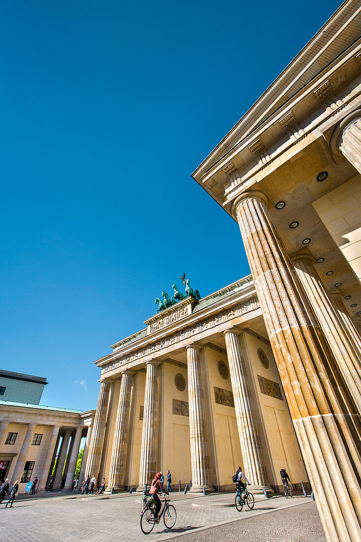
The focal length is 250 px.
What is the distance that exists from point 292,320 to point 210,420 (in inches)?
569

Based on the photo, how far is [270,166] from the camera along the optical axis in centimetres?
782

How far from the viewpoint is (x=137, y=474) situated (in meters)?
21.4

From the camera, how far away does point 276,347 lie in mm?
5547

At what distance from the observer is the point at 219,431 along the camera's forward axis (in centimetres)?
1723

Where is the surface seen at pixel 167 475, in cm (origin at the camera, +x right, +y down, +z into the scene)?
(-86, 1372, 1702)

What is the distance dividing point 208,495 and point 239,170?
1612 cm

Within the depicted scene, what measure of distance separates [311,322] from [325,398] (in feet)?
5.00

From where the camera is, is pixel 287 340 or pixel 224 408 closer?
pixel 287 340

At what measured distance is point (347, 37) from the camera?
23.3 feet

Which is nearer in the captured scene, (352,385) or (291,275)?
(291,275)

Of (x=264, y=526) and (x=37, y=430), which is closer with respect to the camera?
(x=264, y=526)

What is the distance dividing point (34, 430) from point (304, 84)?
132 feet

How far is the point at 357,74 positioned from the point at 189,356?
17344 mm

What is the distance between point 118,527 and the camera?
741 centimetres

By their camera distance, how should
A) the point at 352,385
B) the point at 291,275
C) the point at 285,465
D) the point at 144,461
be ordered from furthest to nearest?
1. the point at 144,461
2. the point at 285,465
3. the point at 352,385
4. the point at 291,275

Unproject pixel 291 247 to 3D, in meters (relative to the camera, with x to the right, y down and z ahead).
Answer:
(4.46, -0.94, 10.20)

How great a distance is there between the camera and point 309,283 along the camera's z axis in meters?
9.64

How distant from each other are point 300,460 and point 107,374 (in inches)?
737

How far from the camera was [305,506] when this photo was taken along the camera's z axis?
869 cm

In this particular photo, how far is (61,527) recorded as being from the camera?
24.7 feet

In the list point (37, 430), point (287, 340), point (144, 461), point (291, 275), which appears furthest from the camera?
point (37, 430)

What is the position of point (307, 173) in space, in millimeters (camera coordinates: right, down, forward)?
(3868, -2987, 7738)
